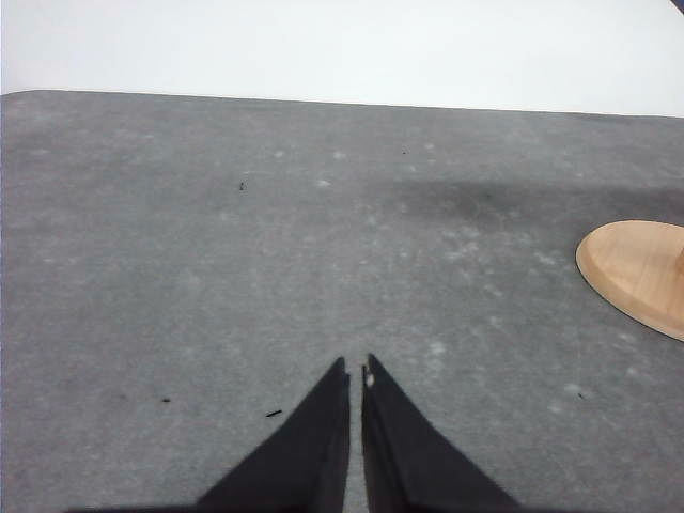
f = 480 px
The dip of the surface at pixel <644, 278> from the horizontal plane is 1°.
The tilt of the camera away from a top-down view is 56°.
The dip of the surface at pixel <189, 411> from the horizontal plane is 0°.
